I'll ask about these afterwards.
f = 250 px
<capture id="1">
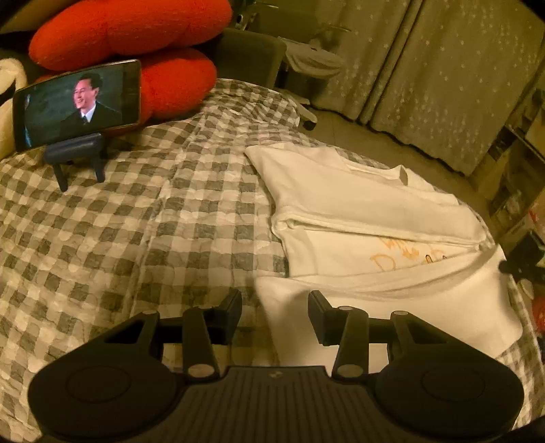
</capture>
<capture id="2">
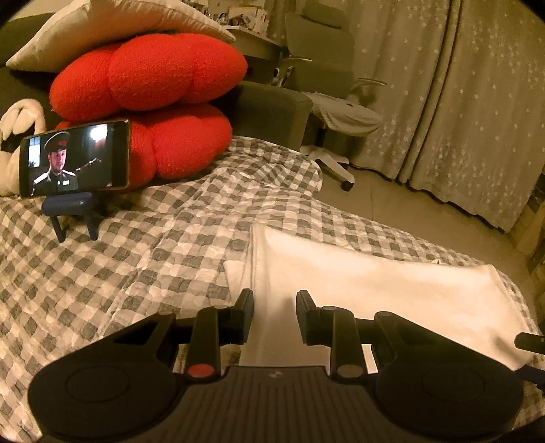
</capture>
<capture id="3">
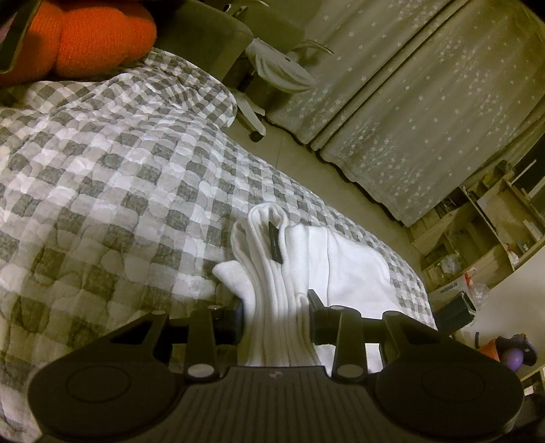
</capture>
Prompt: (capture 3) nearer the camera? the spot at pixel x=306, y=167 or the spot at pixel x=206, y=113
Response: the spot at pixel x=206, y=113

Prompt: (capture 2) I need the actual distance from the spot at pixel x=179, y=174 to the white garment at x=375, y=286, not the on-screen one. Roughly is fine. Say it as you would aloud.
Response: three hundred seven millimetres

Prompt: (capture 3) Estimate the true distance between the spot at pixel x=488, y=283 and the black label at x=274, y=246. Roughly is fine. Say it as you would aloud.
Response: two thousand one hundred fifty-seven millimetres

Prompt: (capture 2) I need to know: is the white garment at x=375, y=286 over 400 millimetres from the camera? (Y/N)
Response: N

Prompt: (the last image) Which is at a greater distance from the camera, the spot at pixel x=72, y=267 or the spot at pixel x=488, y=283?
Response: the spot at pixel x=488, y=283

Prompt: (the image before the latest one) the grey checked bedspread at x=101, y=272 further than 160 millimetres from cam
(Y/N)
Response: Y

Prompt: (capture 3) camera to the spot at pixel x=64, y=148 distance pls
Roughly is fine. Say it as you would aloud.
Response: one hundred thirty-five millimetres

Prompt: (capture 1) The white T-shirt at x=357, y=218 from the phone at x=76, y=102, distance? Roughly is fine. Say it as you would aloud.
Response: three hundred thirty-nine millimetres

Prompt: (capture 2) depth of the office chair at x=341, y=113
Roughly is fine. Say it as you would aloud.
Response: one thousand one hundred two millimetres

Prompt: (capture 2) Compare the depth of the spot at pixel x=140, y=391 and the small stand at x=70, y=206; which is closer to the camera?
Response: the spot at pixel x=140, y=391

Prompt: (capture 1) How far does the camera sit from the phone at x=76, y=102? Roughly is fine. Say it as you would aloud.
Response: one hundred eighty-one millimetres

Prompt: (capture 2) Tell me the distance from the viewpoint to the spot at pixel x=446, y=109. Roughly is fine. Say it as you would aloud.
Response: one thousand two hundred eighty-two millimetres

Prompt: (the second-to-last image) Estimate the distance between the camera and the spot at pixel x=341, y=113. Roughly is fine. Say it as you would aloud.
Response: one thousand one hundred three millimetres

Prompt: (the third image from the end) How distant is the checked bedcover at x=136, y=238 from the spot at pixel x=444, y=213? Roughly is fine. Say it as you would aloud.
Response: four hundred twenty-eight millimetres

